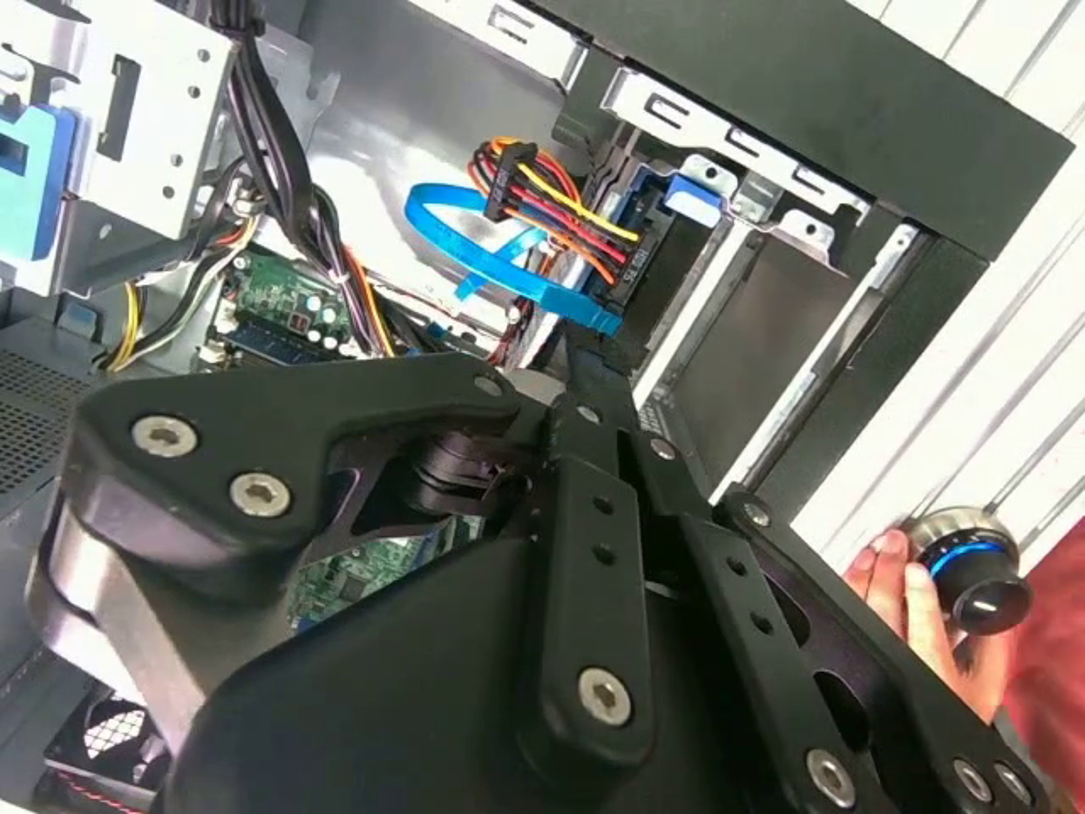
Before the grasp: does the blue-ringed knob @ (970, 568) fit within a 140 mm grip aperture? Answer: Yes.
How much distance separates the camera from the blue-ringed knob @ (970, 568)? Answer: 0.408 m.
